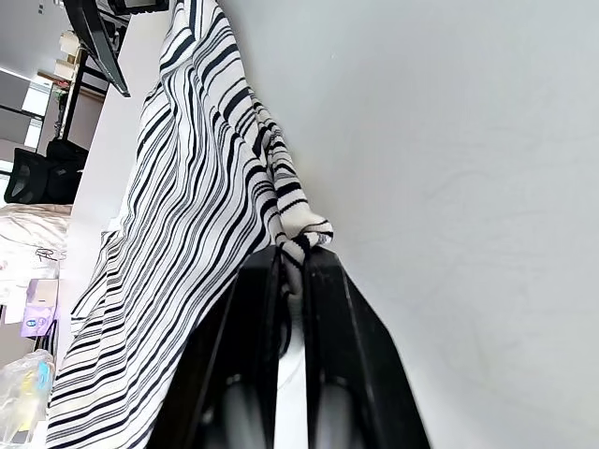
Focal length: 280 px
> How far off is the point at [457, 343] from whoever took this picture in millimeters? Number only.
79
> Less than 70 millimetres from the camera: is that where the point at [354, 117] is?
No.
> The point at [420, 155] vs the point at [557, 214], which is nearer the lens?
point at [557, 214]
> Find the depth of the point at [226, 26]. Use millimeters. Number only.
213
